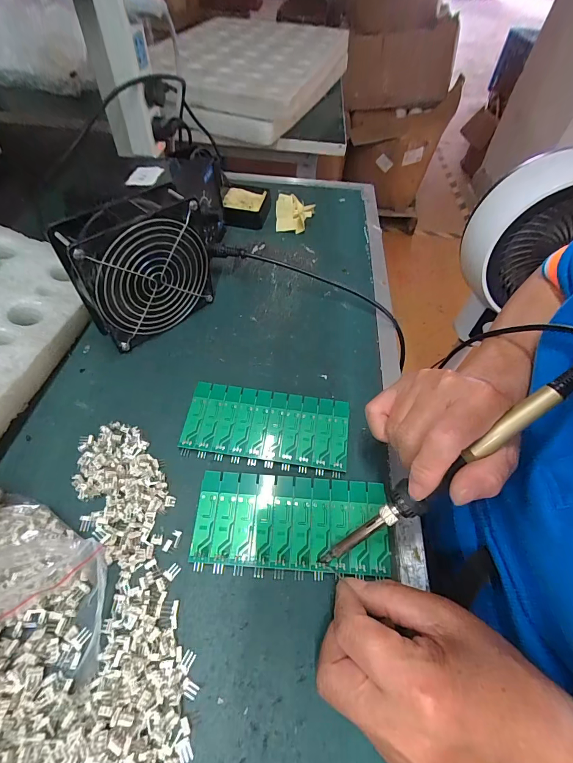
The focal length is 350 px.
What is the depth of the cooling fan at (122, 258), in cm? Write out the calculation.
Edges: (78, 294), (219, 219)
Actual size: about 15.2 cm
Size in pixels = sqrt((219 - 78)^2 + (294 - 219)^2) = 160 px
Depth = focal length * actual size / size in pixels = 350 * 15.2 / 160 = 33.2 cm
